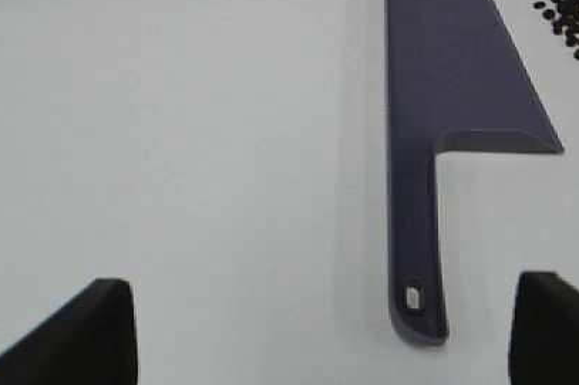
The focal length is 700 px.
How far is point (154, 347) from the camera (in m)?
0.363
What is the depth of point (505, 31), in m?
0.494
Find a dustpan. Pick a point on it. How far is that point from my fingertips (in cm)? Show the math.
Where the fingertips would meet: at (320, 325), depth ≈ 12.1 cm
Dustpan: at (450, 87), depth ≈ 46.0 cm
Forward = object depth − fingertip depth = 46.0 − 12.1 = 33.9 cm
Right of the fingertips ≈ 8.5 cm
Down from the fingertips ≈ -6.7 cm
Total distance = √(forward² + right² + down²) = √(33.9² + 8.5² + (-6.7)²) = 35.6 cm
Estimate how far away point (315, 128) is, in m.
0.452
